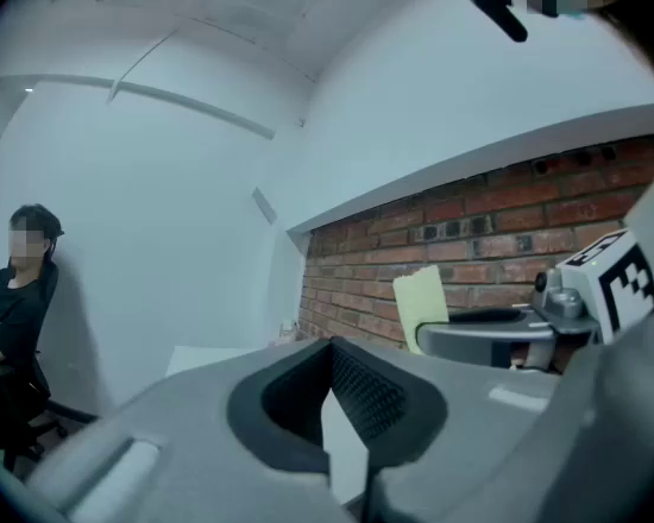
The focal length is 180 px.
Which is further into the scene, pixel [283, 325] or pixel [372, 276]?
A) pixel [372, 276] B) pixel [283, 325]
B)
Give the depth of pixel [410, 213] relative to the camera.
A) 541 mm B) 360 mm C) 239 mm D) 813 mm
A)
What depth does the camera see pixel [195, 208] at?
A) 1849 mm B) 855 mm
B)
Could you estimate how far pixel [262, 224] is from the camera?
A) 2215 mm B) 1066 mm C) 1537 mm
B)
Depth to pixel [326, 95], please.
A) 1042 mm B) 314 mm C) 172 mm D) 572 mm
A)
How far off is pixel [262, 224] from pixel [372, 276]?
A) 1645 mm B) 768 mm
B)
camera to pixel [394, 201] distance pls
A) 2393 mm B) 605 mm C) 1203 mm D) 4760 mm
B)
